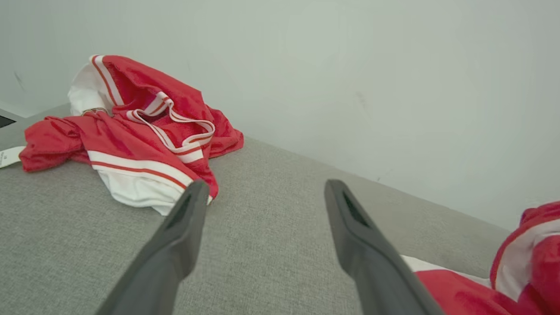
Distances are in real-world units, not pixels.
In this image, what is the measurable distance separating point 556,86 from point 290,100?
593mm

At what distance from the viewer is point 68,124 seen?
0.272 metres

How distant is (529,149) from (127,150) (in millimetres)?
877

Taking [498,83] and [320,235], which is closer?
[320,235]

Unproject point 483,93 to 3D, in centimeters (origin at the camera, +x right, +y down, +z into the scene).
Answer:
(46.0, -14.4, 68.7)

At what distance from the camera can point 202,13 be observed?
25.65 inches

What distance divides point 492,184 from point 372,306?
0.877 metres

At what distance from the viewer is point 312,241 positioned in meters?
0.283

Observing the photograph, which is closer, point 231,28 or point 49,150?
point 49,150

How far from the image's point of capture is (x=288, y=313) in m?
0.211

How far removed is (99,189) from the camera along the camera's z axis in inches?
10.08

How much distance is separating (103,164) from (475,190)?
0.852m

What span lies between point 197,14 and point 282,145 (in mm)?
365

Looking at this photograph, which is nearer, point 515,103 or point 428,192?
point 515,103

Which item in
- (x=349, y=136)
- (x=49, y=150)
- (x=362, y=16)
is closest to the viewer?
(x=49, y=150)

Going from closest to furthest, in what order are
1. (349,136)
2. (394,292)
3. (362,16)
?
(394,292) → (362,16) → (349,136)

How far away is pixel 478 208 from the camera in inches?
31.56

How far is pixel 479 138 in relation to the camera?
2.379ft

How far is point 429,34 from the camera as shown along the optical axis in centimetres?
64.9

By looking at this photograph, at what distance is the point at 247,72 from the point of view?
695 mm

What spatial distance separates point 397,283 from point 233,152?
35.0cm

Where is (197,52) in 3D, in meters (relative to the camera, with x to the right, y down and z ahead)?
(-0.195, -0.249, 0.683)

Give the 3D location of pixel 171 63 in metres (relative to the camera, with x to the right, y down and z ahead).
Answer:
(-0.264, -0.228, 0.696)
